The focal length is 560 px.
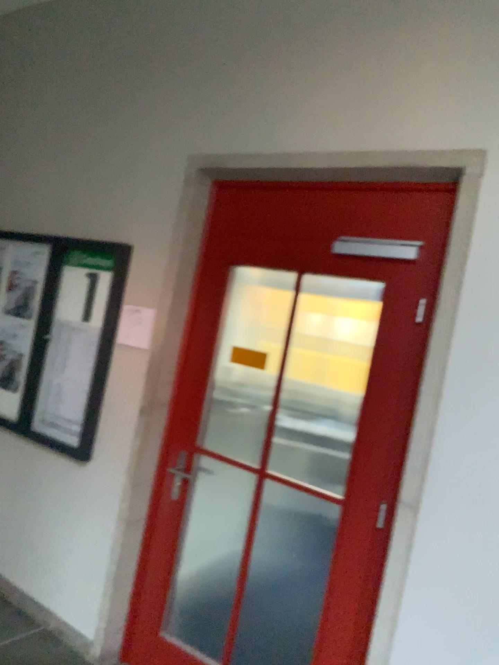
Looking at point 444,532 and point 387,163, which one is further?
point 387,163

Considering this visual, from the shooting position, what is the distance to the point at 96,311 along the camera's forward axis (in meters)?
2.97

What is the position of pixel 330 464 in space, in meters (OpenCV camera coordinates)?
(0.32, 0.55, 2.20)

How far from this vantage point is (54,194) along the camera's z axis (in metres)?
3.31

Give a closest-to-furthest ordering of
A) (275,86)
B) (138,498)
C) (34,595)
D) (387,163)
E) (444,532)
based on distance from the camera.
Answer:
1. (444,532)
2. (387,163)
3. (275,86)
4. (138,498)
5. (34,595)

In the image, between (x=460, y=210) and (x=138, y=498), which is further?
(x=138, y=498)

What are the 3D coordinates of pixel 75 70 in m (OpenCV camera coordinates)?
(-1.03, -1.51, 3.31)

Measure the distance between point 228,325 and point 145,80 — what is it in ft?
4.55

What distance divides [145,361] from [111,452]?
506 millimetres

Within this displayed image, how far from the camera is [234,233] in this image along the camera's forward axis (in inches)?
104

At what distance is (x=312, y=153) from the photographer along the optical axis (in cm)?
234

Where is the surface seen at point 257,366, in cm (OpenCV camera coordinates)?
(4, 19, 262)

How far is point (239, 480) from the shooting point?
2.46 meters

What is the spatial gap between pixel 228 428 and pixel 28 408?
4.20 feet

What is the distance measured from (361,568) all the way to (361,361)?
783mm

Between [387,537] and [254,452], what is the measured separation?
66 cm

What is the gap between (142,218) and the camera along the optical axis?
2.86 meters

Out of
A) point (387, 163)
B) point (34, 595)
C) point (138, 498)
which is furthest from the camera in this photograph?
point (34, 595)

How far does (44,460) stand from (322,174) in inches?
83.5

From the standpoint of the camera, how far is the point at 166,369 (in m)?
2.67

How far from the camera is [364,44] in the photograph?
228cm

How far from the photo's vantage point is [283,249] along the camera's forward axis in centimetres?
247

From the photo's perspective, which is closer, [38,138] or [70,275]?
[70,275]
